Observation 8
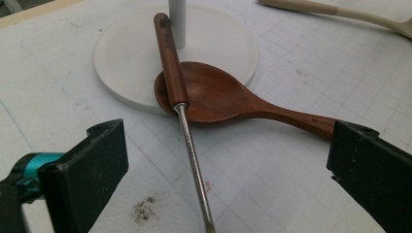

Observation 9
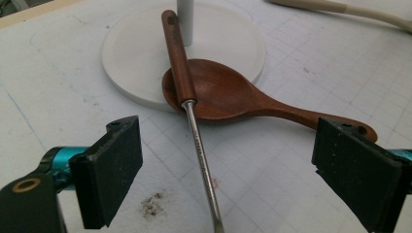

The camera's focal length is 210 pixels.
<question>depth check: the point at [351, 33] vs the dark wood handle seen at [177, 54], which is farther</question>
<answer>For the point at [351, 33] versus the dark wood handle seen at [177, 54], the deeper object is the point at [351, 33].</answer>
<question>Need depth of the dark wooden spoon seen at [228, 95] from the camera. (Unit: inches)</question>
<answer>The dark wooden spoon seen at [228, 95] has a depth from the camera of 8.4 inches.</answer>
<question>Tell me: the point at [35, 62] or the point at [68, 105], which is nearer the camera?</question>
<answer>Between the point at [35, 62] and the point at [68, 105], the one more in the foreground is the point at [68, 105].</answer>
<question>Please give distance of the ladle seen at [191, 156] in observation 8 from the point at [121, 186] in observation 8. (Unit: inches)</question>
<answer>Measured in 3D, the distance from the ladle seen at [191, 156] in observation 8 to the point at [121, 186] in observation 8 is 2.7 inches.</answer>
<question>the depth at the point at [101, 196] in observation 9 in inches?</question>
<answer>From the lens, the point at [101, 196] in observation 9 is about 2.7 inches away.</answer>
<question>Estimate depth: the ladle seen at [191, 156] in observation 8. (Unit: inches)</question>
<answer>The ladle seen at [191, 156] in observation 8 appears at a camera distance of 6.6 inches.</answer>
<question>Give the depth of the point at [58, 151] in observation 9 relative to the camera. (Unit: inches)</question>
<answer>The z-distance from the camera to the point at [58, 151] in observation 9 is 3.0 inches.</answer>
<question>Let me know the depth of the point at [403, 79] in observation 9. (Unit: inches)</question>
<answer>The point at [403, 79] in observation 9 has a depth from the camera of 10.5 inches.</answer>
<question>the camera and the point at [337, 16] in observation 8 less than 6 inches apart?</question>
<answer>nope</answer>
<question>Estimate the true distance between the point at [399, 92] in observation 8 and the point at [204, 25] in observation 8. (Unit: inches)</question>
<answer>From the point at [399, 92] in observation 8 to the point at [204, 25] in observation 8 it is 10.4 inches.</answer>
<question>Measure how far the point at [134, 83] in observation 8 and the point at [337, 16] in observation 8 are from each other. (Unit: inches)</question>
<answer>The direct distance between the point at [134, 83] in observation 8 and the point at [337, 16] in observation 8 works out to 13.8 inches.</answer>
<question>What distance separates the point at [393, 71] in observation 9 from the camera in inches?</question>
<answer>Looking through the camera, the point at [393, 71] in observation 9 is about 10.8 inches away.</answer>
